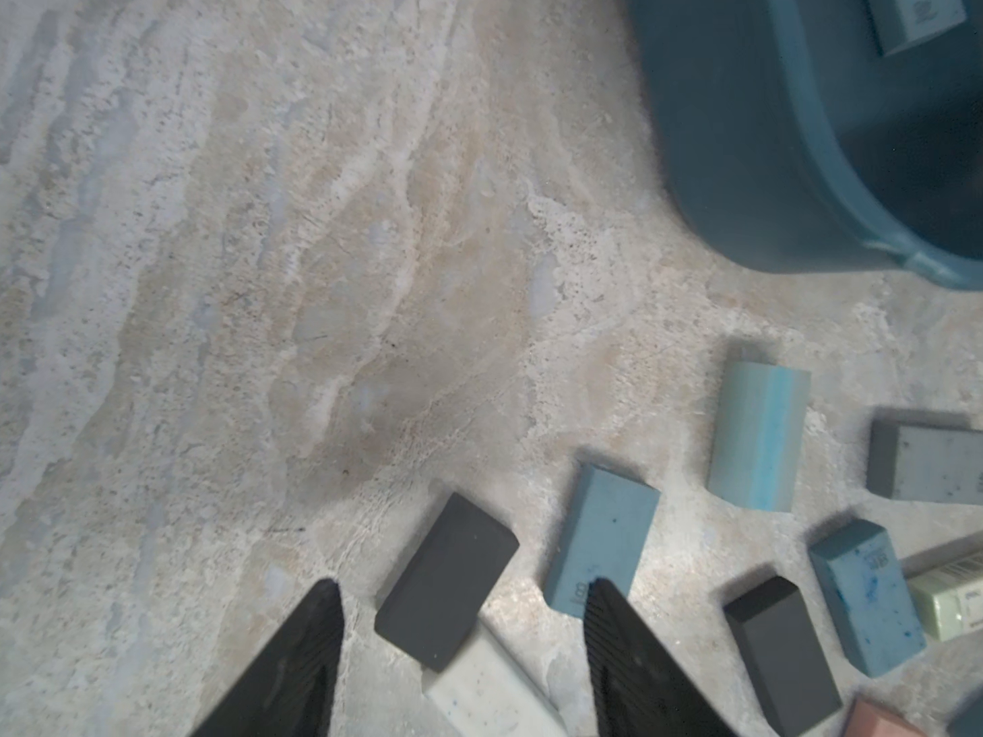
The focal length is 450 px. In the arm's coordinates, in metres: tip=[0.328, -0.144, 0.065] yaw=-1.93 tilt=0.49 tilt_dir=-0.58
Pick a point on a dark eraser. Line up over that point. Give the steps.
Dark eraser: pixel (464, 553)
Where the gripper would land: (450, 517)
Offset right in the picture ≈ 0.005 m
Offset up in the picture ≈ -0.010 m
Picture right, in the arm's axes = (cos(yaw), sin(yaw)) = (cos(-1.93), sin(-1.93)) = (-0.352, -0.936)
Picture up, in the arm's axes = (-sin(yaw), cos(yaw)) = (0.936, -0.352)
Move = offset right × picture right + offset up × picture up = 0.005 × (-0.352, -0.936) + (-0.010) × (0.936, -0.352) = (-0.011, -0.001) m
New position = tip + move = (0.328, -0.144) + (-0.011, -0.001) = (0.317, -0.145) m
Length of the move = √((-0.011)² + (-0.001)²) = 0.011 m
Already lined up (within 0.02 m)? 0.011 < 0.02, so yes
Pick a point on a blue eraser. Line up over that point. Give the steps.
Blue eraser: pixel (612, 505)
Where the gripper would land: (450, 517)
Offset right in the picture ≈ 0.052 m
Offset up in the picture ≈ 0.001 m
Picture right, in the arm's axes = (cos(yaw), sin(yaw)) = (cos(-1.93), sin(-1.93)) = (-0.352, -0.936)
Picture up, in the arm's axes = (-sin(yaw), cos(yaw)) = (0.936, -0.352)
Move = offset right × picture right + offset up × picture up = 0.052 × (-0.352, -0.936) + 0.001 × (0.936, -0.352) = (-0.017, -0.049) m
New position = tip + move = (0.328, -0.144) + (-0.017, -0.049) = (0.311, -0.193) m
Length of the move = √((-0.017)² + (-0.049)²) = 0.052 m
Already lined up (within 0.02 m)? 0.052 ≥ 0.02, so no
